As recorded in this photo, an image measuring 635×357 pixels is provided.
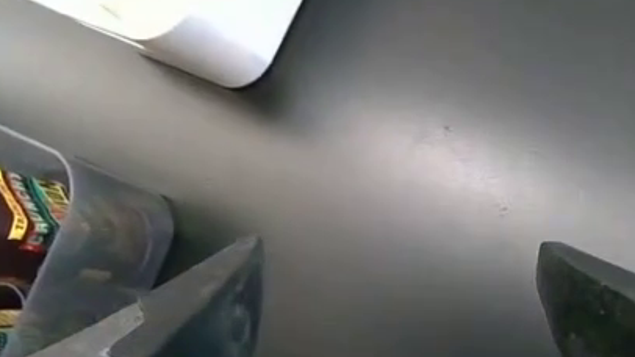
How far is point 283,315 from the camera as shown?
267 mm

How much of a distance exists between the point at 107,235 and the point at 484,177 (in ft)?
0.606

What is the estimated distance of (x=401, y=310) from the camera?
0.244 meters

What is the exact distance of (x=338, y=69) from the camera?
287mm

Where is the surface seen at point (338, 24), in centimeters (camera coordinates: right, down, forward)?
(1.3, -9.0, 29.4)

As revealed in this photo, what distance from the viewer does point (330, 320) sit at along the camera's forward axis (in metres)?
0.257

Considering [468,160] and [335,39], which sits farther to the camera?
[335,39]

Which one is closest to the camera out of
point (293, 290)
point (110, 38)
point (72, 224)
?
point (72, 224)

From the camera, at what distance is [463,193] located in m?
0.244

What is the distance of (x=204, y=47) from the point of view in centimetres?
25.0

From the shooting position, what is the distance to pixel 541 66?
24.2 centimetres

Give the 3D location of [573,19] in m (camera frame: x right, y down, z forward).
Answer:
(0.127, -0.079, 0.241)

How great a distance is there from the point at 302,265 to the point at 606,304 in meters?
0.199

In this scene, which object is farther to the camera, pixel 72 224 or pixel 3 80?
pixel 3 80

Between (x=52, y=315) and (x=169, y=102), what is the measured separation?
147 millimetres

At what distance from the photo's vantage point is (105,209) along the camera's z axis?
9.75 inches

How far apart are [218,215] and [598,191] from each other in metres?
0.200

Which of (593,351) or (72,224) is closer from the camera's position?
(593,351)

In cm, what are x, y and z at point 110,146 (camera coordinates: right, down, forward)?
(-13.5, -2.1, 34.0)

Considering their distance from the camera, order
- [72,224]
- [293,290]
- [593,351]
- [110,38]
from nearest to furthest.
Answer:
1. [593,351]
2. [72,224]
3. [293,290]
4. [110,38]

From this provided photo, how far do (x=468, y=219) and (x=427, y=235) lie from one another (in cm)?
2.1

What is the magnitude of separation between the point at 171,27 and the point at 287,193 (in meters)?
0.105

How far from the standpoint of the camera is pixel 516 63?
9.74 inches
